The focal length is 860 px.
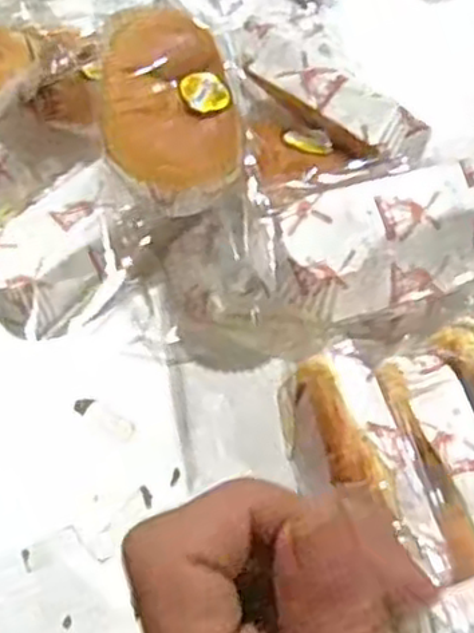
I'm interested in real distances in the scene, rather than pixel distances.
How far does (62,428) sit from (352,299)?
178 millimetres

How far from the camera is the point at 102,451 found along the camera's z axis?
19.06 inches

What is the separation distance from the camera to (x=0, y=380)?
507mm

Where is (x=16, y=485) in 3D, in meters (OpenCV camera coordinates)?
(-0.119, 0.091, 0.477)

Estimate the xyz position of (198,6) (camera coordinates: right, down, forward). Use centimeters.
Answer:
(-2.8, -22.5, 61.2)

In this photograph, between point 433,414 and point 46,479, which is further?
point 46,479

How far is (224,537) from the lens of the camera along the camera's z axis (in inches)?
7.15

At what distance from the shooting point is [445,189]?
1.562 ft

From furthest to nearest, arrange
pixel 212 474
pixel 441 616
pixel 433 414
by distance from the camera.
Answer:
1. pixel 212 474
2. pixel 433 414
3. pixel 441 616

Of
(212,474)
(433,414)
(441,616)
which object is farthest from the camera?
(212,474)

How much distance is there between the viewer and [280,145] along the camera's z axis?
523 millimetres

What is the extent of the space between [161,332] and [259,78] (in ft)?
0.553

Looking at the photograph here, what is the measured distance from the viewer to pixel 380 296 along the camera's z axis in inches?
18.53

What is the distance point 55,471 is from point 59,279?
108mm

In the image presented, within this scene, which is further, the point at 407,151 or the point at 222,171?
the point at 407,151

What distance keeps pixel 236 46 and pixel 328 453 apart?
0.868 feet

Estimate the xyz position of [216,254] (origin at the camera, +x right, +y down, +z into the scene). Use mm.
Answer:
(-12, -36, 501)

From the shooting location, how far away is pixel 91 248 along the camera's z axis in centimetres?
50.5

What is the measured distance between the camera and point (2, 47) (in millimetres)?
532

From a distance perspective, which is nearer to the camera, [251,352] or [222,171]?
[222,171]

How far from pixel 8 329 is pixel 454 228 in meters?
0.265

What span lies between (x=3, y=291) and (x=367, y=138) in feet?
0.768

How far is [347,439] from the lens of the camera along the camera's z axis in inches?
16.19
